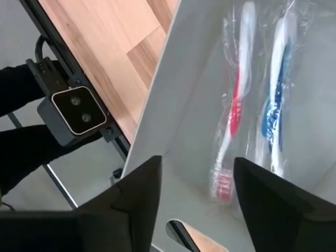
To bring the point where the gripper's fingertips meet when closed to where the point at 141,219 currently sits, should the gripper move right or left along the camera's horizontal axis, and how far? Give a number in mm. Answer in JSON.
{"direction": "left", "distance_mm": 23}

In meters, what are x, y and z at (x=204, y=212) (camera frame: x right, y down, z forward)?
(0.037, 0.089, 0.233)

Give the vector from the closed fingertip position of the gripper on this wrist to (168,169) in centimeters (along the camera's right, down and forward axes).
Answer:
(-1.4, 2.6, 13.0)

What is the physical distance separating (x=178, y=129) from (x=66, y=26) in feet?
0.498

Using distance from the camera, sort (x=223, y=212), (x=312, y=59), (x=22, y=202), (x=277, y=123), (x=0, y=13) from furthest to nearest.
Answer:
1. (x=22, y=202)
2. (x=0, y=13)
3. (x=223, y=212)
4. (x=277, y=123)
5. (x=312, y=59)

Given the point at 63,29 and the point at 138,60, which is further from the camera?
the point at 63,29

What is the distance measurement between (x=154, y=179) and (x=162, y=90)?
0.215 feet

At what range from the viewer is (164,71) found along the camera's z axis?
126 millimetres

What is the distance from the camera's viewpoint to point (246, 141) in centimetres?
19.3

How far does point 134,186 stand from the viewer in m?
0.074

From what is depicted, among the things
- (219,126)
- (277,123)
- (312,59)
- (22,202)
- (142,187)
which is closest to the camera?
(142,187)

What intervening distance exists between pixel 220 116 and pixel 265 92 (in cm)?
4.1

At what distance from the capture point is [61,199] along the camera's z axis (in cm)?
151.6

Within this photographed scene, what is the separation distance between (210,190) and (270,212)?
6.23 inches

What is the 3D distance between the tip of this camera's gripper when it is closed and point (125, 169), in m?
0.062

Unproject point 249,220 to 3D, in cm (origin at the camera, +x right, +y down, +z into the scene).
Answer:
(3.1, 3.6, 8.6)

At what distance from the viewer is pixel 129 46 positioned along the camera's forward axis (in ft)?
0.687

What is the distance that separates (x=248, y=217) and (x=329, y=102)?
12.4cm

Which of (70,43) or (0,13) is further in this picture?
(0,13)

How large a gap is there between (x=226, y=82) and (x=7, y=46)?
66.50 inches

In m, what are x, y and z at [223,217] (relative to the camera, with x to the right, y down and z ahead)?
(0.056, 0.093, 0.228)

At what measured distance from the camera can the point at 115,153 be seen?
0.838ft

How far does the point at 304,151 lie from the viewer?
0.177m

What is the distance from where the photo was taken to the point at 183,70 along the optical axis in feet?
0.516

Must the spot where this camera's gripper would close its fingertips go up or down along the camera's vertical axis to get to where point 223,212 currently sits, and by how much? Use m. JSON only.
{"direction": "down", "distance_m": 0.068}

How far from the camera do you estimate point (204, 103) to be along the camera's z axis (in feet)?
0.651

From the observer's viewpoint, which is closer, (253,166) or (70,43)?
(253,166)
